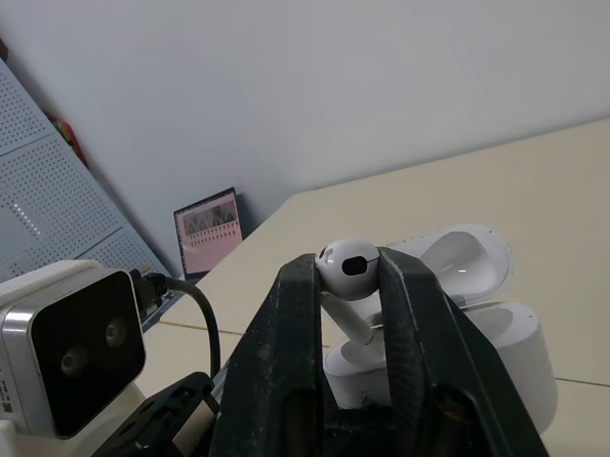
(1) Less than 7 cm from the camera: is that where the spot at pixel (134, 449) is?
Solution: nope
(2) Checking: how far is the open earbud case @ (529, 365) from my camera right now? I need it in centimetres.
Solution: Depth: 8.9 cm.
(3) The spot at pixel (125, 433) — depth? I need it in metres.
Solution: Roughly 0.123 m.
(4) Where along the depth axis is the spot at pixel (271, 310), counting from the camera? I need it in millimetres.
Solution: The spot at pixel (271, 310) sits about 74 mm away.
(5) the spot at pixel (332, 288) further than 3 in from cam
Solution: yep
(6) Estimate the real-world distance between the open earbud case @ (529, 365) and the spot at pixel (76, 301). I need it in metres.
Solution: They're about 0.124 m apart.
